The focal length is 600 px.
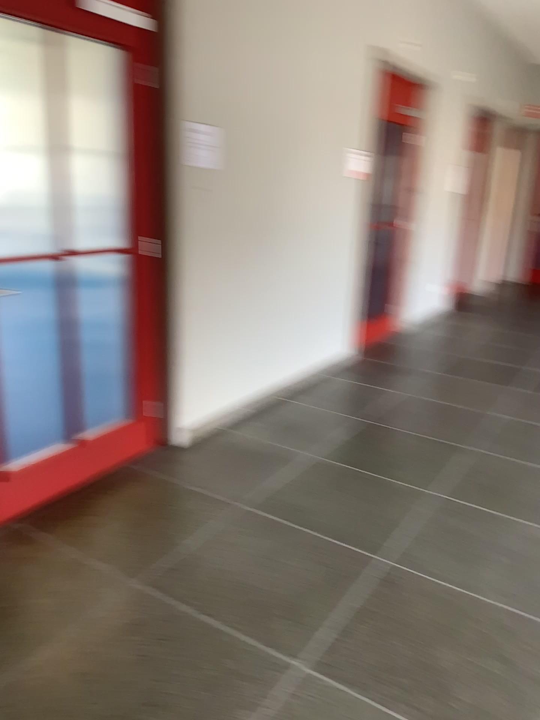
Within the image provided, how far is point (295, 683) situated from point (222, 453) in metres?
1.62

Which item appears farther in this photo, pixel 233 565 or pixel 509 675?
pixel 233 565

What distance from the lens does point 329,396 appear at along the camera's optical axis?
4.31m

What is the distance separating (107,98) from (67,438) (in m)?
1.54

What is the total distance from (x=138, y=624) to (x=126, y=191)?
1.90m

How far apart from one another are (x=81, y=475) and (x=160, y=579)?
85 cm

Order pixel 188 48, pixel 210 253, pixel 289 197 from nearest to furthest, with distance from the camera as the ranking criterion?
pixel 188 48 < pixel 210 253 < pixel 289 197

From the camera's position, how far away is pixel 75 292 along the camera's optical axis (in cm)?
266

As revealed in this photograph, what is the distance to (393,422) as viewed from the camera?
388 centimetres

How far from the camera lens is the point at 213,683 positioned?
1.78 meters

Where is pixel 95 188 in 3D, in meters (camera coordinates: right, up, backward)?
(-0.78, 0.75, -2.68)

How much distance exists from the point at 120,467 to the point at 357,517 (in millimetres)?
1216

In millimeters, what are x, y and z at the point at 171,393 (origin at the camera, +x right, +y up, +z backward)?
(-556, -200, -3354)

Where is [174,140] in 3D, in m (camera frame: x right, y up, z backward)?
(-0.48, 1.08, -2.98)

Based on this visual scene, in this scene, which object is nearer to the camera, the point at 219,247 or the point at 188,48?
the point at 188,48

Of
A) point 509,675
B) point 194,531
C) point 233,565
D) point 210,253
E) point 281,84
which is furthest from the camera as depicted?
point 281,84

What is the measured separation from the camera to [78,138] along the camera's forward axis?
253 cm

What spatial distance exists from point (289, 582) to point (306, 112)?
10.1 feet

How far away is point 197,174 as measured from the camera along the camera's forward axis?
3189 mm

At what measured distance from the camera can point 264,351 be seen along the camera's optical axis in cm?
413

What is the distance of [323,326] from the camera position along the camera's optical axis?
4.95m

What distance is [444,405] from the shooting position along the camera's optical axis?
4211mm

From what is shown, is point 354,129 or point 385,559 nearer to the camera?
point 385,559
